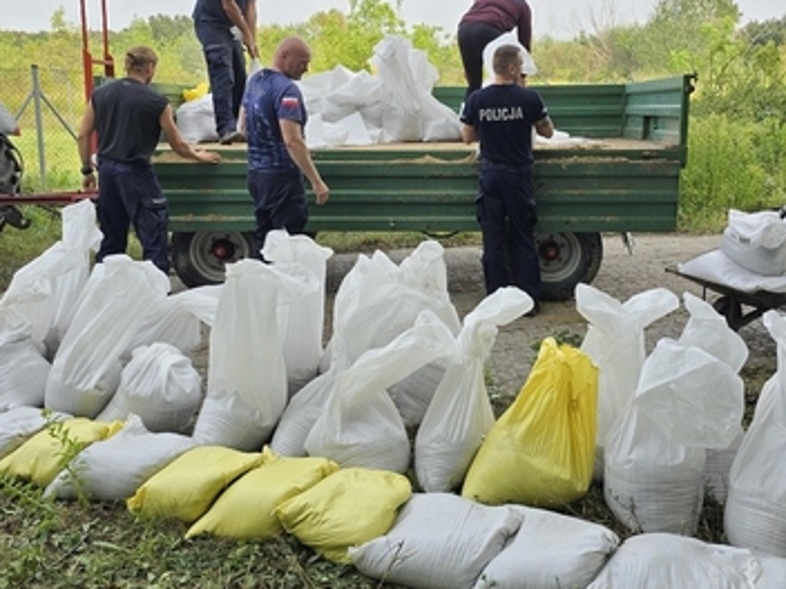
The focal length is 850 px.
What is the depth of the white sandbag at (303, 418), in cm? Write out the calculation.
Edge pixels: (330, 369), (294, 456)
Real span ≈ 32.8 cm
Span in the image = √((330 − 294)² + (456 − 369)²) = 94 px
Distance = focal length × real span / span in the image = 850 × 32.8 / 94 = 296.6 cm
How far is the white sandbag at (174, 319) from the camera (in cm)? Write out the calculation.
Edge pixels: (129, 350), (221, 286)
Real span ≈ 47.1 cm
Span in the image = √((221 − 129)² + (350 − 286)²) = 112 px
Distance = focal length × real span / span in the image = 850 × 47.1 / 112 = 357.5 cm
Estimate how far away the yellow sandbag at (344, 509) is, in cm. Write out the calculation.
Edge pixels: (301, 543), (395, 472)
Real span ≈ 33.3 cm
Span in the image = √((395 − 301)² + (543 − 472)²) = 118 px
Distance = focal length × real span / span in the image = 850 × 33.3 / 118 = 239.9 cm
